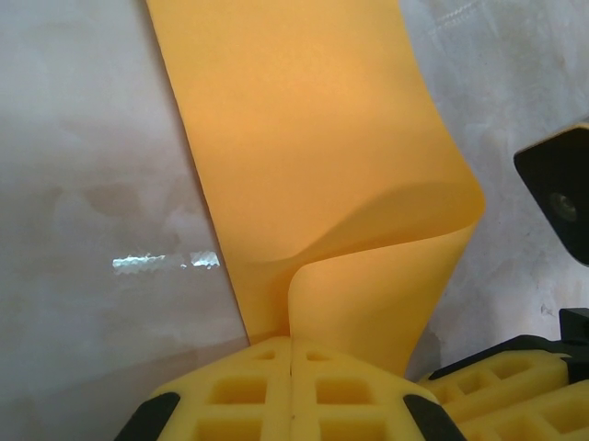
Q: What's the 3D distance the paper at (313,156) to the surface at (521,47) (meters)? Digits only.
A: 0.166
Q: Work out how far the surface at (471,257) is from the camera's viewpoint. (Unit: meters) Digits only.
A: 0.151
Q: How far into the scene is the paper at (313,156), counting from the camera (meters)? Digits only.
A: 0.105
